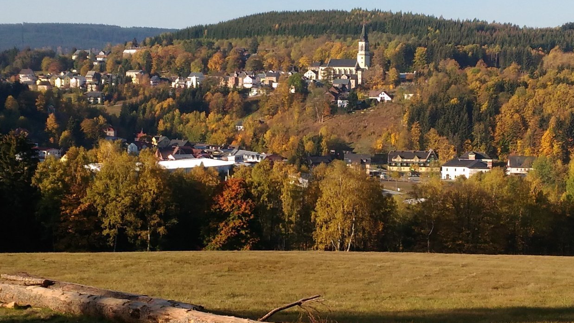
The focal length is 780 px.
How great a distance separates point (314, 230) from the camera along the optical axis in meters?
75.6

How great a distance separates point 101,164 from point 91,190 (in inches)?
165

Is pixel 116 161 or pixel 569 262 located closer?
pixel 569 262

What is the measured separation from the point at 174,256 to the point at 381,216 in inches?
1457

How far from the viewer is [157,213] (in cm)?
6620

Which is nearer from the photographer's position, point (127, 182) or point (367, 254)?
point (367, 254)

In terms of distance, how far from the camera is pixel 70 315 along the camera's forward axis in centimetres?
1984

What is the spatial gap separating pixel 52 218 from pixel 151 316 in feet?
164

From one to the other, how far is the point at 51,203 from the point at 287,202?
73.1ft

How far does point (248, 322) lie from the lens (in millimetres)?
16305

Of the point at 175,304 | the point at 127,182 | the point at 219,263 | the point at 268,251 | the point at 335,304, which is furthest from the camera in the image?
the point at 127,182

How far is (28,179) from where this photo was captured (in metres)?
62.5

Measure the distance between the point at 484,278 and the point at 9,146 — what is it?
41666mm

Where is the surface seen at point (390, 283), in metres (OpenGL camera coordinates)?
(4.25, -5.04, -32.17)

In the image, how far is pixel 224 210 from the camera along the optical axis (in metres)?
71.9

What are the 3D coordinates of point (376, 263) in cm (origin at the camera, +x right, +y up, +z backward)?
(470, -539, -4098)

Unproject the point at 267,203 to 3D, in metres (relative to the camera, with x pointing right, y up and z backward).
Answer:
(-1.91, -4.19, -76.28)

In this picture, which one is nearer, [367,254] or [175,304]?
[175,304]

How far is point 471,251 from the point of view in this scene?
77855 mm

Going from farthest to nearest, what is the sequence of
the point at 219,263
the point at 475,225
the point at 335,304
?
the point at 475,225 → the point at 219,263 → the point at 335,304

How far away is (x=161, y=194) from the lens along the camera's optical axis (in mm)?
68024

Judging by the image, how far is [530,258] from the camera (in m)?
47.5

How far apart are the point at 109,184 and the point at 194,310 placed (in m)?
50.5
